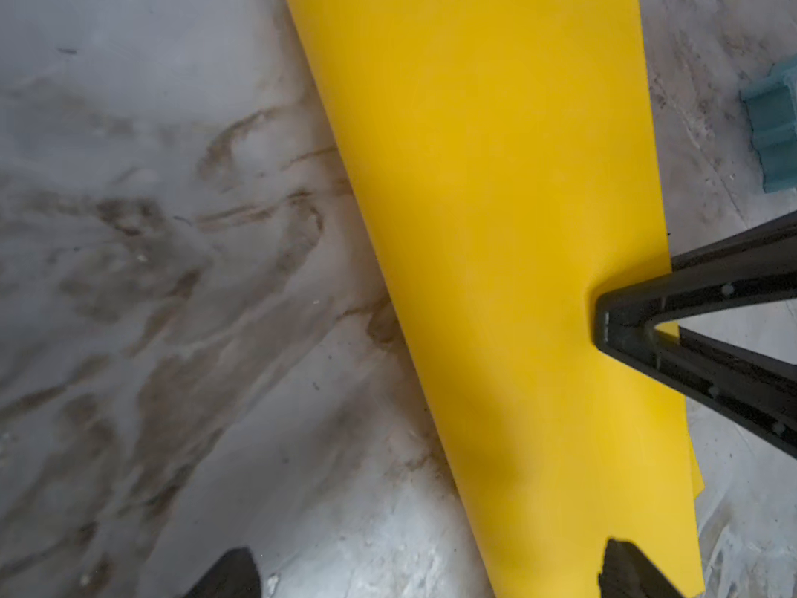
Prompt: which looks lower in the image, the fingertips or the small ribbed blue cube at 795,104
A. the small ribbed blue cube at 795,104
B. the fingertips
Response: B

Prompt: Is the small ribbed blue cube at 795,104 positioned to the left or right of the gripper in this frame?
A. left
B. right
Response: B

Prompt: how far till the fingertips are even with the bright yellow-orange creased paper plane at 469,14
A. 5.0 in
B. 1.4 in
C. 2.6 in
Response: C

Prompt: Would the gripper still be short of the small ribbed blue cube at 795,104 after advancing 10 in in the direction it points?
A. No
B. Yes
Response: A

